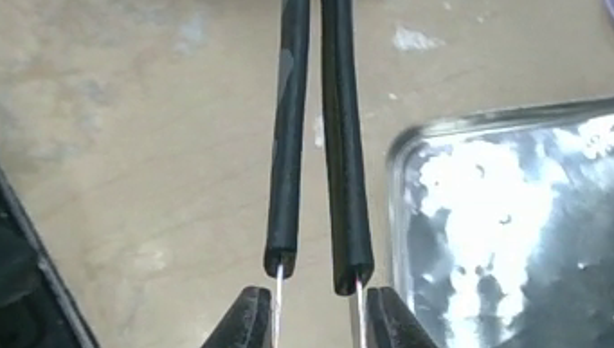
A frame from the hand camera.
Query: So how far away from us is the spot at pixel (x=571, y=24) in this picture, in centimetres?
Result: 42.3 cm, roughly.
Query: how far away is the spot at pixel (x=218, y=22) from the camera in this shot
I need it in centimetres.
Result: I'd estimate 48.3 cm.
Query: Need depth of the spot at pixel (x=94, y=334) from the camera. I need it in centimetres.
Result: Around 45.4 cm.
